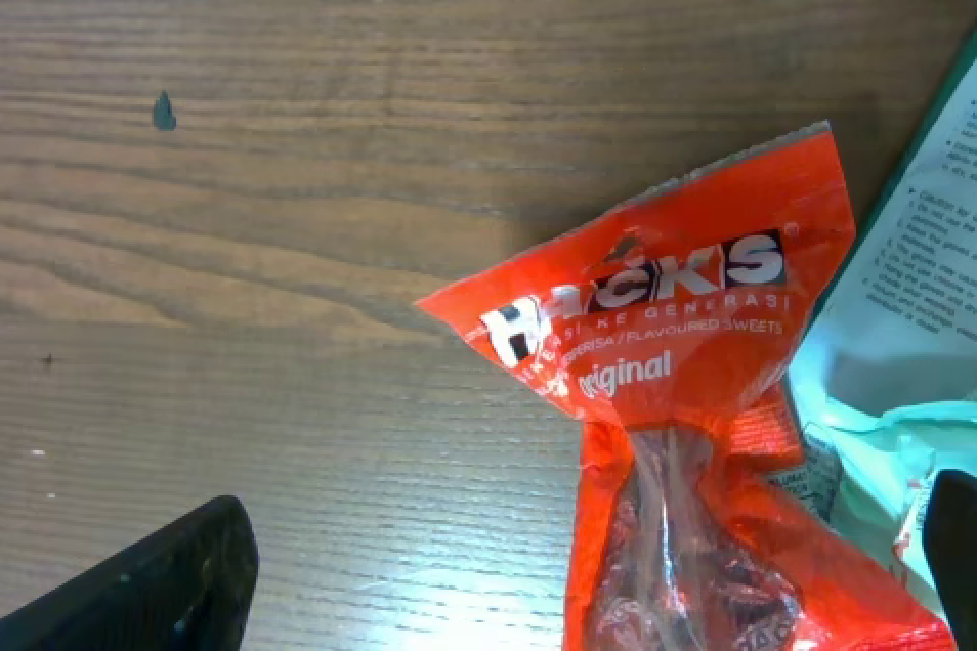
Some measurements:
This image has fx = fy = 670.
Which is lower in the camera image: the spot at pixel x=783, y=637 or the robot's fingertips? The spot at pixel x=783, y=637.
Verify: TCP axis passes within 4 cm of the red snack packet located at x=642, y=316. Yes.
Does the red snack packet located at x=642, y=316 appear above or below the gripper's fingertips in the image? Above.
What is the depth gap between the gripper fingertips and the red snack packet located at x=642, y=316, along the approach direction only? 8.1 cm.
